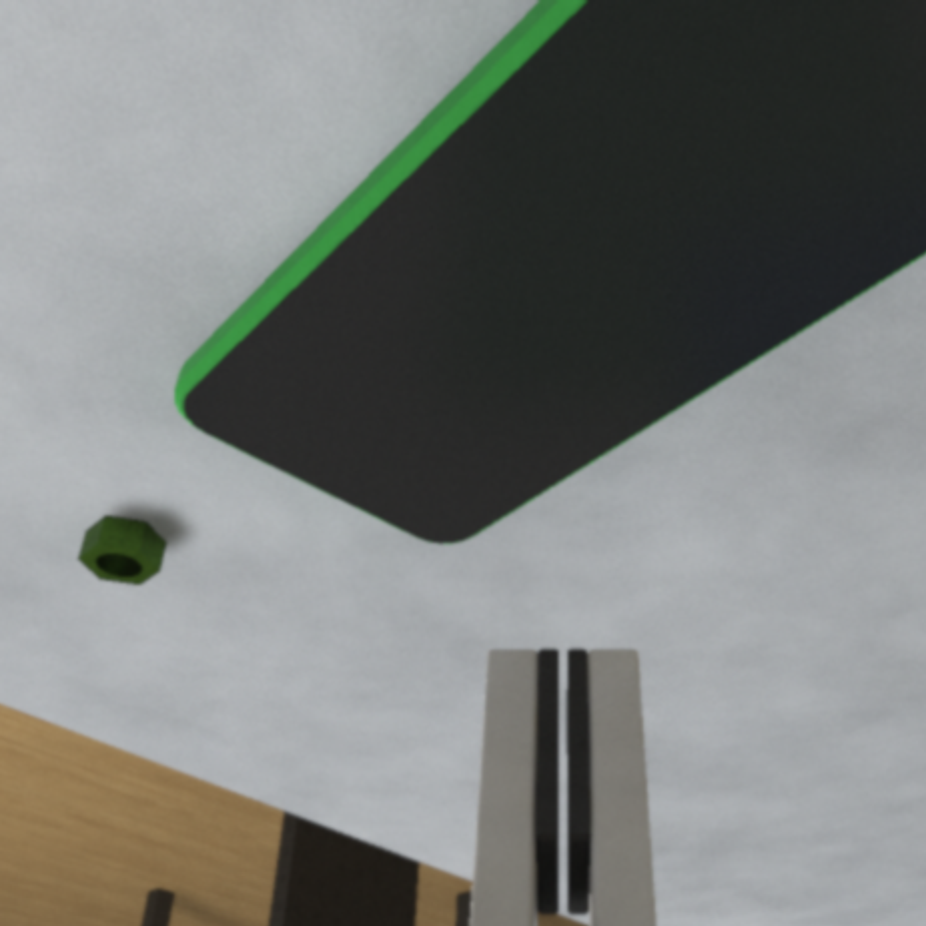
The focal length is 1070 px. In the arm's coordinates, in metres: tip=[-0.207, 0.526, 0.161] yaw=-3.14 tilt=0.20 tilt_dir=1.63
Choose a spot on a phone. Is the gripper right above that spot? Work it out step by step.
Phone: pixel (618, 237)
Spot straight below the gripper: (556, 238)
Gap right in the picture: about 0.010 m
Gap up in the picture: about 0.000 m
Picture right, in the arm's axes = (cos(yaw), sin(yaw)) = (cos(-3.14), sin(-3.14)) = (-1.000, -0.002)
Picture up, in the arm's axes = (-sin(yaw), cos(yaw)) = (0.002, -1.000)
Move = gap right * picture right + gap up * picture up = 0.010 * (-1.000, -0.002) + 0.000 * (0.002, -1.000) = (-0.010, 0.000) m
Target = tip + move = (-0.207, 0.526) + (-0.010, 0.000) = (-0.217, 0.526) m
Distance to move = sqrt((-0.010)^2 + 0.000^2) = 0.010 m
Lined up (within 0.02 m)? 0.010 < 0.02, so yes
